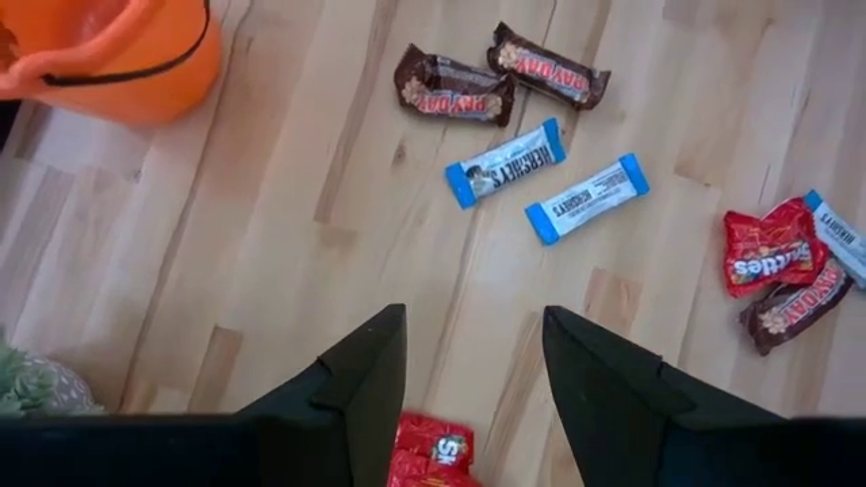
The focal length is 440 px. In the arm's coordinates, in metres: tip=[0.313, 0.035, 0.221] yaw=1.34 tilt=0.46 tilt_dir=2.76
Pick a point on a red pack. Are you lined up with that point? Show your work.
Red pack: at (777, 252)
Where the gripper would land: (429, 305)
Error right in the image ≈ 0.268 m
Error up in the image ≈ 0.039 m
Image right, in the arm's axes = (cos(yaw), sin(yaw)) = (cos(1.34), sin(1.34)) = (0.229, 0.973)
Image up, in the arm's axes = (-sin(yaw), cos(yaw)) = (-0.973, 0.229)
Move = error right · image right + error up · image up = 0.268 · (0.229, 0.973) + 0.039 · (-0.973, 0.229) = (0.023, 0.270) m
Target = tip + move = (0.313, 0.035) + (0.023, 0.270) = (0.336, 0.305) m
Distance to move = √(0.023² + 0.270²) = 0.271 m
Lined up (within 0.02 m)? 0.271 ≥ 0.02, so no
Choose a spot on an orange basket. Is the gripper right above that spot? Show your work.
Orange basket: at (110, 58)
Where the gripper would land: (429, 305)
Error right in the image ≈ -0.156 m
Error up in the image ≈ 0.117 m
Image right, in the arm's axes = (cos(yaw), sin(yaw)) = (cos(1.34), sin(1.34)) = (0.229, 0.973)
Image up, in the arm's axes = (-sin(yaw), cos(yaw)) = (-0.973, 0.229)
Move = error right · image right + error up · image up = -0.156 · (0.229, 0.973) + 0.117 · (-0.973, 0.229) = (-0.150, -0.125) m
Target = tip + move = (0.313, 0.035) + (-0.150, -0.125) = (0.163, -0.090) m
Distance to move = √((-0.150)² + (-0.125)²) = 0.195 m
Lined up (within 0.02 m)? 0.195 ≥ 0.02, so no
